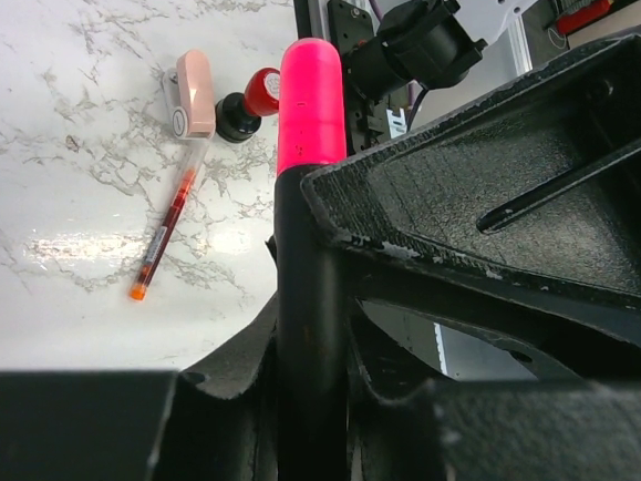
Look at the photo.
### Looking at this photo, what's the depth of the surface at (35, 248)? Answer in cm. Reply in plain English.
The surface at (35, 248) has a depth from the camera of 28.2 cm.

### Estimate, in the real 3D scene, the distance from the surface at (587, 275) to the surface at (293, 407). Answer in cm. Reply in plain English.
The estimated distance from the surface at (293, 407) to the surface at (587, 275) is 6.6 cm.

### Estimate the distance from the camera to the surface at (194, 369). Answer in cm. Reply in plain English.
In this image, the depth of the surface at (194, 369) is roughly 8.0 cm.

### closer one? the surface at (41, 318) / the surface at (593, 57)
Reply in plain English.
Weighing the surface at (41, 318) against the surface at (593, 57) for camera distance, the nearer is the surface at (593, 57).

